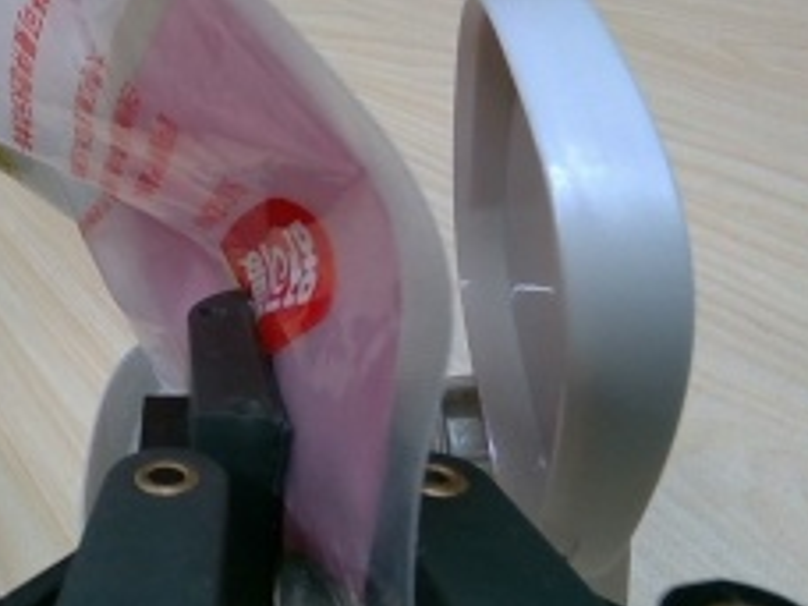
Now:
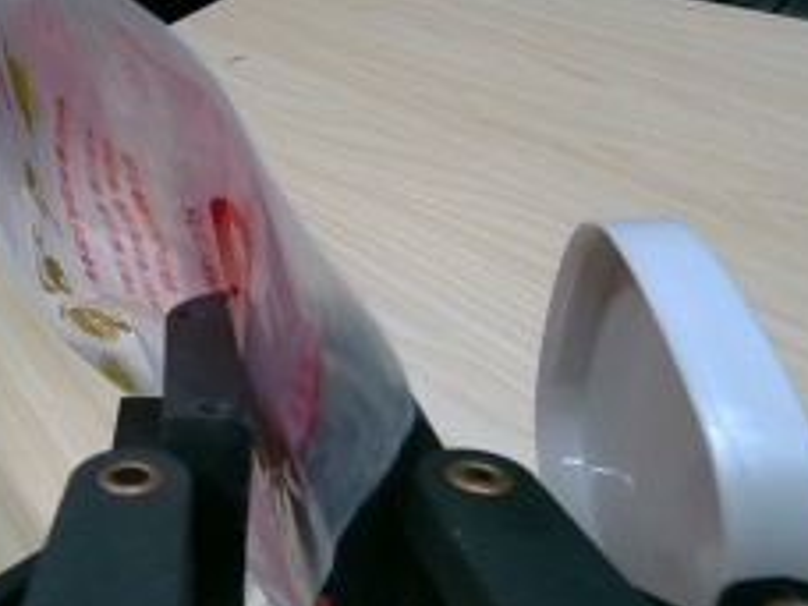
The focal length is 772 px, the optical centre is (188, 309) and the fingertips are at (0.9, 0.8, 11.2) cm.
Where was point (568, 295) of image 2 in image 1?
[470, 101]
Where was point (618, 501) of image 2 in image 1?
[536, 321]
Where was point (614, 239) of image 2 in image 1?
[489, 9]
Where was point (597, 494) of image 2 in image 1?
[520, 315]
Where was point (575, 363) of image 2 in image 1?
[492, 187]
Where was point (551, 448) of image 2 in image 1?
[476, 278]
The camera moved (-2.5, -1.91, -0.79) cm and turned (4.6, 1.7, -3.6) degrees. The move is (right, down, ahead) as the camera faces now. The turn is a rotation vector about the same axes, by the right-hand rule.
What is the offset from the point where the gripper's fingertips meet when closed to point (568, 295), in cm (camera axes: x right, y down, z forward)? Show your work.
Same point in image 1: (470, 101)
Lens distortion: small
Without the rotation = (470, 101) rotated by (-4.6, -1.7, 3.6) degrees = (450, 185)
Shift in x = 450 - 568 = -118 px
Pixels from centre = 450 - 188 = 262 px
Depth = (focal length × move right - pixels from centre × move ahead) / shift = (772 × (-2.5) - 262 × (-0.79)) / (-118) = (-1930 - (-206.98)) / (-118) = -1723.02 / (-118) = 14.6 cm
Right of the camera = (x - centre x) × depth / focal length = (568 - 188) × 14.6 / 772 = 7.2 cm
Down from the camera = (y - centre y) × depth / focal length = (295 - 309) × 14.6 / 772 = -0.3 cm
From the fingertips = (right, down, depth) - fingertips = (7.2, -0.3, 14.6) - (0.9, 0.8, 11.2) = (6.3, -1.1, 3.4) cm
Would closing now pinch that exact spot? no
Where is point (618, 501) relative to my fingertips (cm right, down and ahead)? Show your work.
Same point in image 1: (536, 321)
Lens distortion: small
Without the rotation = (536, 321) rotated by (-4.6, -1.7, 3.6) degrees = (507, 404)
Shift in x = 507 - 618 = -111 px
Pixels from centre = 507 - 188 = 319 px
Depth = (focal length × move right - pixels from centre × move ahead) / shift = (772 × (-2.5) - 319 × (-0.79)) / (-111) = (-1930 - (-252.01)) / (-111) = -1677.99 / (-111) = 15.1 cm
Right of the camera = (x - centre x) × depth / focal length = (618 - 188) × 15.1 / 772 = 8.4 cm
Down from the camera = (y - centre y) × depth / focal length = (501 - 309) × 15.1 / 772 = 3.8 cm
From the fingertips = (right, down, depth) - fingertips = (8.4, 3.8, 15.1) - (0.9, 0.8, 11.2) = (7.5, 3.0, 3.9) cm
Would closing now pinch that exact spot? no
